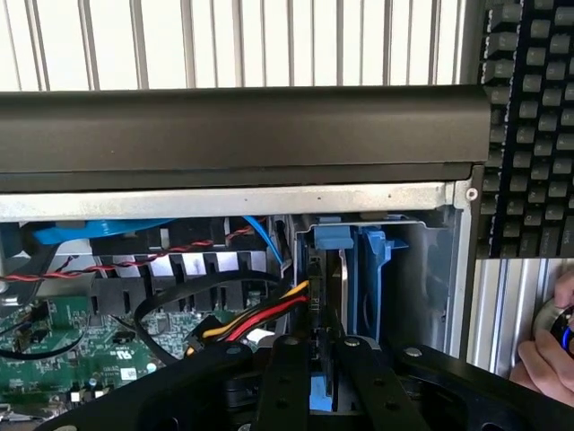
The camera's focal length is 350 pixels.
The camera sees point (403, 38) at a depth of 29.6 centimetres.
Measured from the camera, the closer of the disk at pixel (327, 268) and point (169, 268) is the disk at pixel (327, 268).
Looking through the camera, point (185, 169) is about 13.2 centimetres away.
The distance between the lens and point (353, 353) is 10.0 centimetres.
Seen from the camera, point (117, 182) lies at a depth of 13.3 centimetres.
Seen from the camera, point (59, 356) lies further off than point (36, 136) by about 18.4 centimetres.
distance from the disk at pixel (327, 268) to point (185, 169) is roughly 7.8 centimetres
